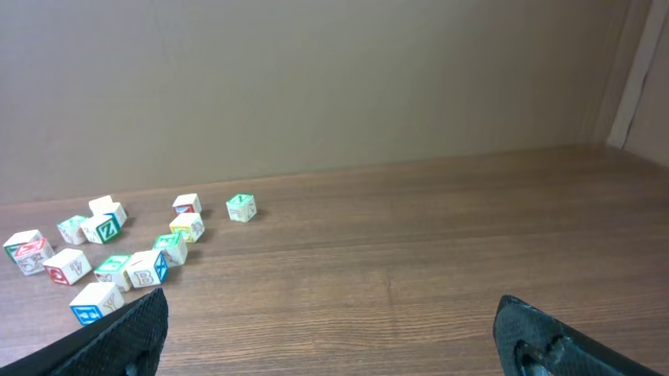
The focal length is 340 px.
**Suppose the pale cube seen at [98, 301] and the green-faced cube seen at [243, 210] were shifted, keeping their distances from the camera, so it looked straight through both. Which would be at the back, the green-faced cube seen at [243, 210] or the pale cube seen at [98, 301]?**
The green-faced cube

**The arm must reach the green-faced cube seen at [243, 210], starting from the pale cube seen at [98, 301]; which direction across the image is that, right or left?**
Right

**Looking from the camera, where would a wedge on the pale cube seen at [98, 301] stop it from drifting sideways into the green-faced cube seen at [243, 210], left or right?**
Right

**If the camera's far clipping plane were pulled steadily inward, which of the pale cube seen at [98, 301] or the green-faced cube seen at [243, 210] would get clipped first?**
The green-faced cube

